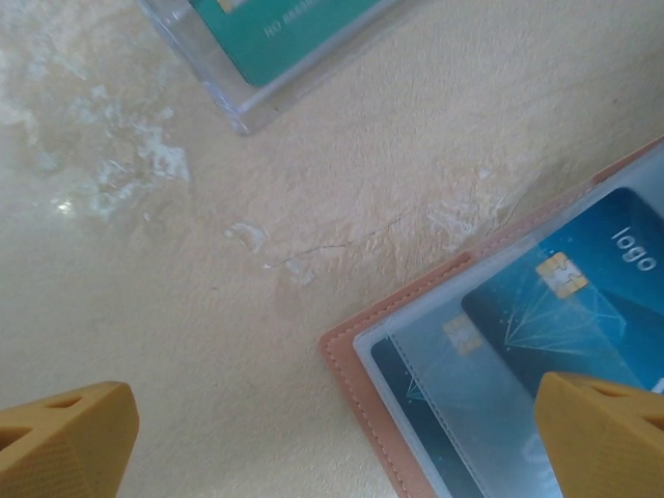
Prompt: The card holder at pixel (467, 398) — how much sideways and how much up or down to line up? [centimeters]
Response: 4.0 cm right, 2.1 cm down.

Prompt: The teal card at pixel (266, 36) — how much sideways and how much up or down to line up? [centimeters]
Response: 2.1 cm left, 7.6 cm up.

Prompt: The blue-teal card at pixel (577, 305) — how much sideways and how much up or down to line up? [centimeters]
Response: 7.1 cm right, 0.6 cm up.

